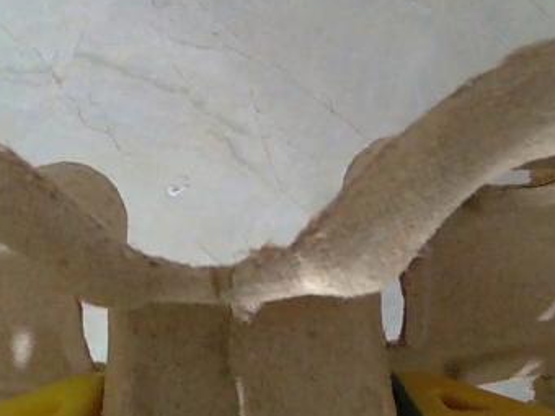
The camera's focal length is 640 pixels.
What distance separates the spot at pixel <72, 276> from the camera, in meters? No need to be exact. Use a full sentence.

From the lens, the spot at pixel <72, 276> is about 0.07 m away.

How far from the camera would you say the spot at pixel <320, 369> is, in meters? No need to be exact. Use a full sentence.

Along the camera's viewing axis, the spot at pixel <320, 369> is 0.07 m out.

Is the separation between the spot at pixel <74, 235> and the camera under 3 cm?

no

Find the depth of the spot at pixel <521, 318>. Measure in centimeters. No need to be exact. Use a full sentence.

In camera coordinates, the spot at pixel <521, 318> has a depth of 11 cm.

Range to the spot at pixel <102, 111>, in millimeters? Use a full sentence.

The spot at pixel <102, 111> appears at a camera distance of 336 mm.

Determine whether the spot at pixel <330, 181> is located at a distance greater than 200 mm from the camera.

yes

